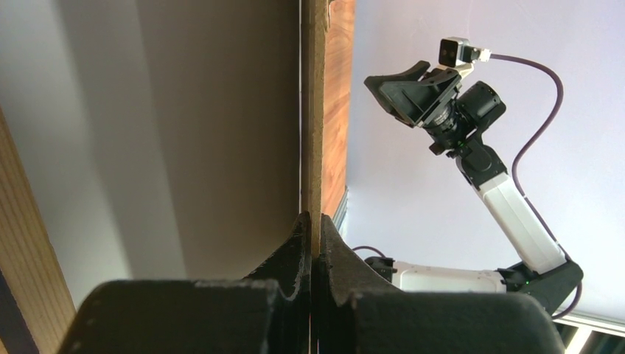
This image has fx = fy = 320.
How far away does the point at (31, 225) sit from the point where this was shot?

4.8 inches

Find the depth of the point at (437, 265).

37.4 inches

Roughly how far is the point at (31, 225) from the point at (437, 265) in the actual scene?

38.6 inches

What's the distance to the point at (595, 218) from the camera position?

29.9 inches

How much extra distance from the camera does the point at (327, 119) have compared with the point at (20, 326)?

17.2 inches

